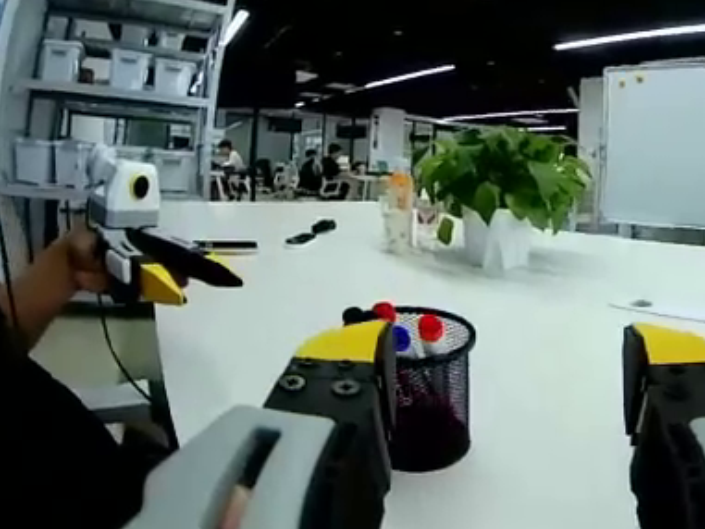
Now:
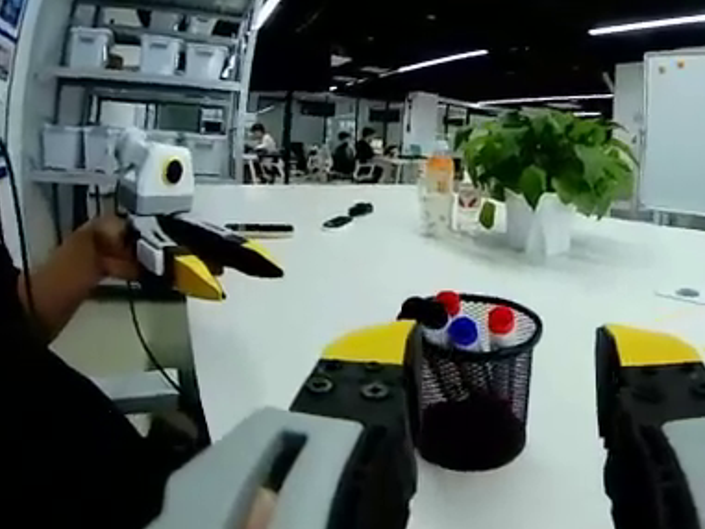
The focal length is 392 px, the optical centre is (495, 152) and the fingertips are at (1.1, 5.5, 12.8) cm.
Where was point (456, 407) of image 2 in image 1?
[403, 411]
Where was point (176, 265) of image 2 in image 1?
[142, 273]
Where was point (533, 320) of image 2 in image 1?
[468, 330]
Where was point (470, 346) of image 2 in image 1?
[405, 352]
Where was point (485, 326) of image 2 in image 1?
[417, 334]
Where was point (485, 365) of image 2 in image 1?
[423, 371]
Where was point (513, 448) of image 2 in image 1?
[458, 450]
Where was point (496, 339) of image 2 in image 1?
[427, 346]
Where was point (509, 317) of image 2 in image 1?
[437, 326]
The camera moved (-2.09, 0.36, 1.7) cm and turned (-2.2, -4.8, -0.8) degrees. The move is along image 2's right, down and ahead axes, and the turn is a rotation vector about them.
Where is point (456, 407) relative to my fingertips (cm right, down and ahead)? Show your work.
Same point in image 1: (403, 411)
Lens distortion: too large to triangulate
Depth ≈ 18.8 cm
Right of the camera ≈ -2.2 cm
Down from the camera ≈ 14.6 cm
Offset = (right, down, depth) - fingertips = (-2.2, 14.6, 18.8) - (1.1, 5.5, 12.8) = (-3.3, 9.1, 6.0) cm
Between the fingers? no
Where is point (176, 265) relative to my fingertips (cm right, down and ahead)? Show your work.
Same point in image 1: (142, 273)
Lens distortion: too large to triangulate
Depth ≈ 18.8 cm
Right of the camera ≈ -21.3 cm
Down from the camera ≈ 7.6 cm
Offset = (right, down, depth) - fingertips = (-21.3, 7.6, 18.8) - (1.1, 5.5, 12.8) = (-22.4, 2.1, 6.0) cm
Between the fingers? no
